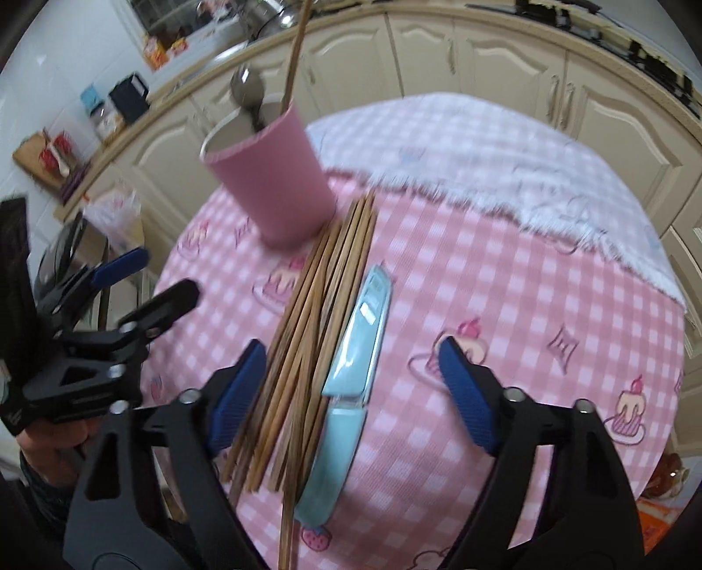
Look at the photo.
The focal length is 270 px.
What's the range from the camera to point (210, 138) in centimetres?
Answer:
18.0
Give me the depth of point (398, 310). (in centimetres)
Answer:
18.4
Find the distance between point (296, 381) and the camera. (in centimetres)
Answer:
17.3
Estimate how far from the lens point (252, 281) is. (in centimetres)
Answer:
23.0
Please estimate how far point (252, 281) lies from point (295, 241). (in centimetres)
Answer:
5.2
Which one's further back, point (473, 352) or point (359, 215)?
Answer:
point (359, 215)
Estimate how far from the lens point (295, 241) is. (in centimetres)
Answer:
23.2
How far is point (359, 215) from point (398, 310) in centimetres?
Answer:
9.1
